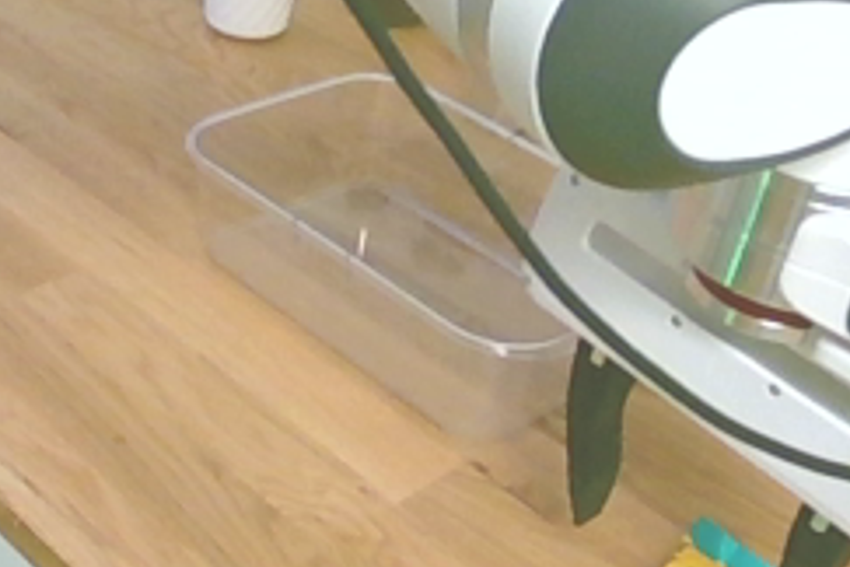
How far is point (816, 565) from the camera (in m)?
0.49
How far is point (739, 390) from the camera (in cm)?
48.3
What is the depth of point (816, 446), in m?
0.46
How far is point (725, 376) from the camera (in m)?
0.49
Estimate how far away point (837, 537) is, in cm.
47.7
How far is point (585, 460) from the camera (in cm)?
57.4
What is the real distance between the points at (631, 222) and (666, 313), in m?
0.04
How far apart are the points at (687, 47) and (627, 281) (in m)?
0.19
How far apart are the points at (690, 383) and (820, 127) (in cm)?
16.2
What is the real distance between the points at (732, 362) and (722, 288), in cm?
3.6
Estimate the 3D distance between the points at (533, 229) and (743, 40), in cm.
21.4
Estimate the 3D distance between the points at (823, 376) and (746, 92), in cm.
14.9
